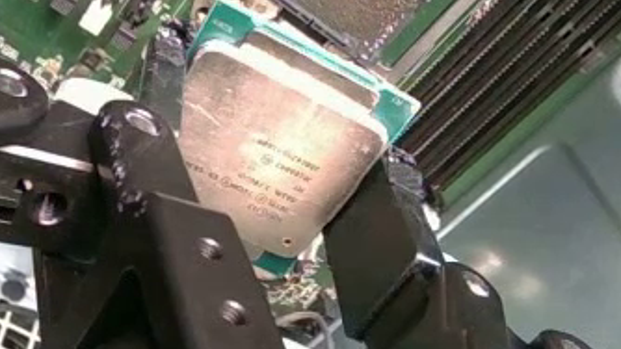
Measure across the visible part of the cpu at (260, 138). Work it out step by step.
Physical size ≈ 4.1 cm
Opposite edges: (183, 90), (350, 194)
Size in the image = √((350 - 183)² + (194 - 90)²) = 197 px
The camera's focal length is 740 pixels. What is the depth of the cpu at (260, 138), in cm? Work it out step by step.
Distance = focal length × physical size / size in the image = 740 × 4.1 / 197 = 15.4 cm
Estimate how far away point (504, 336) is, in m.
0.108
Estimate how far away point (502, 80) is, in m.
0.247
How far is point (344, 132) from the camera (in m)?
0.144
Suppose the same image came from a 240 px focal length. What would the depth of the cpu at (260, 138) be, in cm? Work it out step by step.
Distance = focal length × physical size / size in the image = 240 × 4.1 / 197 = 5.0 cm
